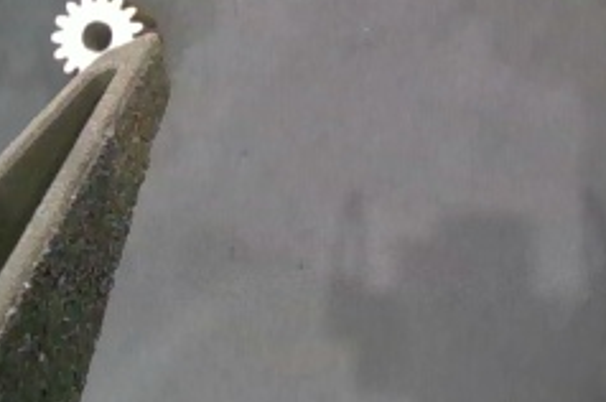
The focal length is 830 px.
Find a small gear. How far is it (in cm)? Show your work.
Location: (100, 24)
Edge pixels: (58, 46), (126, 6)
Size in the image = sqrt((126 - 58)**2 + (46 - 6)**2) = 79 px
Actual size ~ 3.6 cm
Distance from the camera = focal length * actual size / size in the image = 830 * 3.6 / 79 = 37.8 cm
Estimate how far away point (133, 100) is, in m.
0.11
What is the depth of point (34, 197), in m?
0.10
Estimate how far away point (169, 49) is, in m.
0.40
